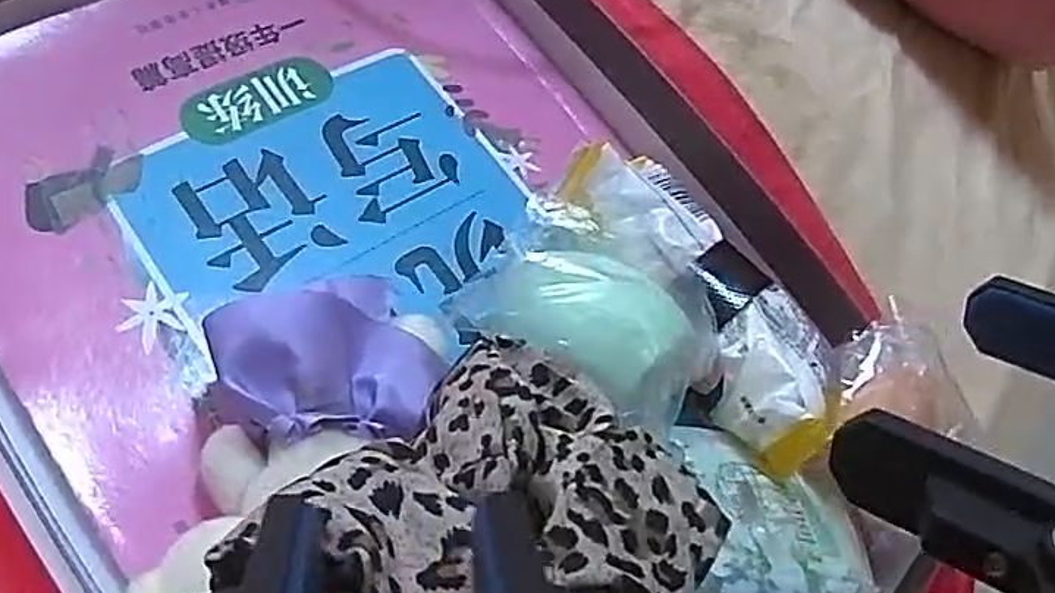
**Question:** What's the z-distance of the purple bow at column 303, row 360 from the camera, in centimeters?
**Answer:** Close to 19.3 cm.

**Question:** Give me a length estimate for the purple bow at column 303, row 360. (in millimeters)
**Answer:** Looks like 51 mm.

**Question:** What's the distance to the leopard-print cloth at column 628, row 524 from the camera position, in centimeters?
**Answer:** Approximately 15.0 cm.

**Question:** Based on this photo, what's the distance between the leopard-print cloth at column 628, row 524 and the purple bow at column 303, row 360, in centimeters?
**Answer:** Roughly 7.9 cm in a straight line.

